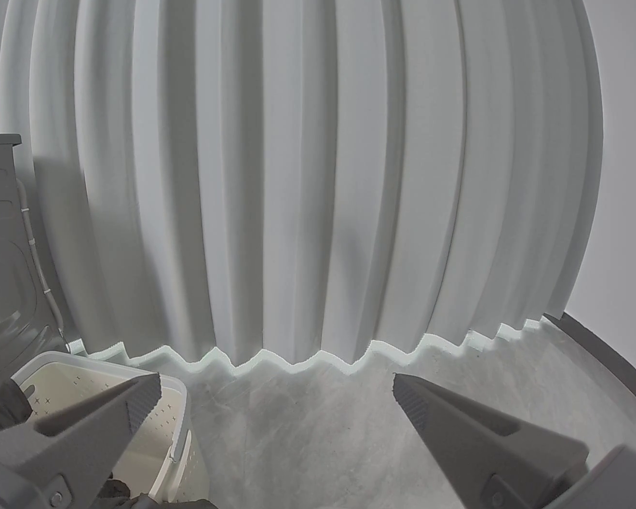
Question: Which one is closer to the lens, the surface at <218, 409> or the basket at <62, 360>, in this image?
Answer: The basket at <62, 360>, I think.

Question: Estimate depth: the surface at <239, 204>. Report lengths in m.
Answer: Maybe 0.640 m.

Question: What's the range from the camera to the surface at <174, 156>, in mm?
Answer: Its depth is about 563 mm.

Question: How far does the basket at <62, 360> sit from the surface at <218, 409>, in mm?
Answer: roughly 469 mm

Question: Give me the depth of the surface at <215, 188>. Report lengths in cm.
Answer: Roughly 62.2 cm.

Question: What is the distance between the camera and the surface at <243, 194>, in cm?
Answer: I'd estimate 64.2 cm.

